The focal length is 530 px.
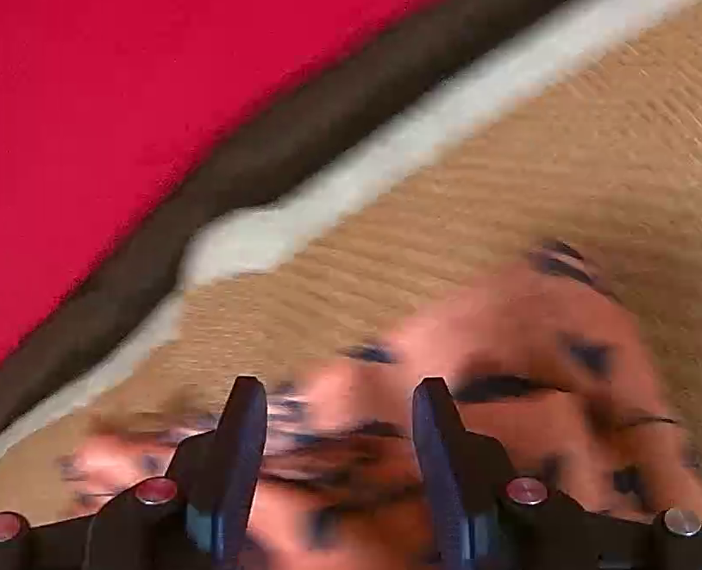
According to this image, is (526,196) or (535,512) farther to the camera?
(526,196)

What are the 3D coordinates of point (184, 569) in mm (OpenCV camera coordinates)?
(-24, 42, 68)

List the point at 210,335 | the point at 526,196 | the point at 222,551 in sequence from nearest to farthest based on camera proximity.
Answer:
the point at 222,551 → the point at 526,196 → the point at 210,335

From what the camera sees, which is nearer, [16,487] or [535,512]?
[535,512]

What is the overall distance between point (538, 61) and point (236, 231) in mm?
235

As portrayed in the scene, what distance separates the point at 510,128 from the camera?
10.80 inches

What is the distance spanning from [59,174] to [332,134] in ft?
0.789

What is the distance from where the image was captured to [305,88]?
1.159 ft

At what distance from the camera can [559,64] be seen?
275 mm

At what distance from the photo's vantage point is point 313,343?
27.9 centimetres

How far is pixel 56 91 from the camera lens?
367 mm

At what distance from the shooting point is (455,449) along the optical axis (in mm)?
97

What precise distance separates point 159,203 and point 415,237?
0.236m

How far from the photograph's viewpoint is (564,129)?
0.821 ft

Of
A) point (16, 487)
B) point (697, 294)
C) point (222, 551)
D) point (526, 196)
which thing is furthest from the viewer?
point (16, 487)

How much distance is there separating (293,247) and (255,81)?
125 mm

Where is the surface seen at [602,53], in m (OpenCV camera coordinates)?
(0.144, -0.128, 0.257)

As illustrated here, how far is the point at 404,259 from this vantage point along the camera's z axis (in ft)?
0.900

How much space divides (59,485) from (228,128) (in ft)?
1.111

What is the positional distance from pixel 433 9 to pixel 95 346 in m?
0.441

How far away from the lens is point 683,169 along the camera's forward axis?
200mm

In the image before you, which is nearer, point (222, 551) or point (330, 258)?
point (222, 551)

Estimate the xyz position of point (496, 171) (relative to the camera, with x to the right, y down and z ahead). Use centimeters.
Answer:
(7.6, -5.8, 26.7)
